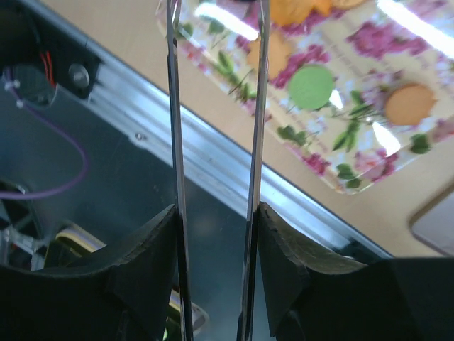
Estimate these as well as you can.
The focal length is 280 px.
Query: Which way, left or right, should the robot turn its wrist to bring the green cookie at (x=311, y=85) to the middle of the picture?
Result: right
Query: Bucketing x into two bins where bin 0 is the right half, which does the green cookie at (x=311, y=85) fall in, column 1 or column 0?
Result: column 0
